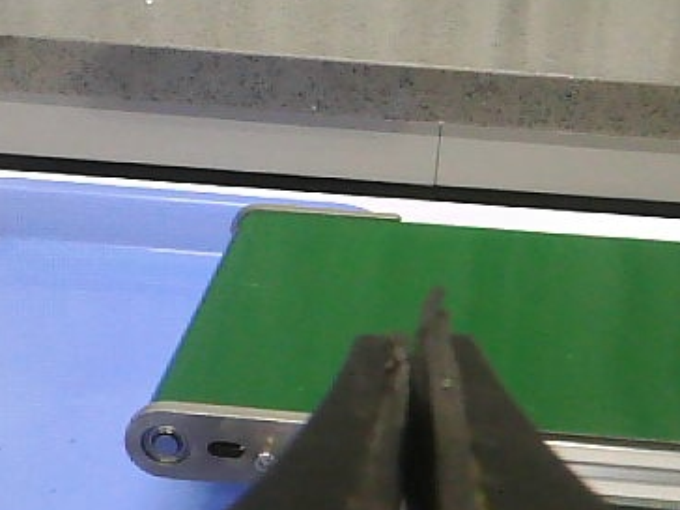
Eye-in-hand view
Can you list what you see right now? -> I can see a green conveyor belt with a metal frame, a blue surface, my dark gripper, and a grey speckled strip and pale panels in the background.
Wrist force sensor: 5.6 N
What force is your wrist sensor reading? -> My wrist force sensor reads 5.6 N.
Where along the depth axis is the belt at pixel [602, 340], counting from the camera in cm? -> 35.2 cm.
dist the spot at pixel [626, 458] to the belt at pixel [602, 340] in cm? -> 6.3 cm.
Distance of the spot at pixel [299, 253] from the lens in cm? -> 40.6 cm.
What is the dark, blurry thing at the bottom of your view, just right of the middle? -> It looks like my own gripper, with its dark fingers close together.
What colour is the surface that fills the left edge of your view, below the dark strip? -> Light blue
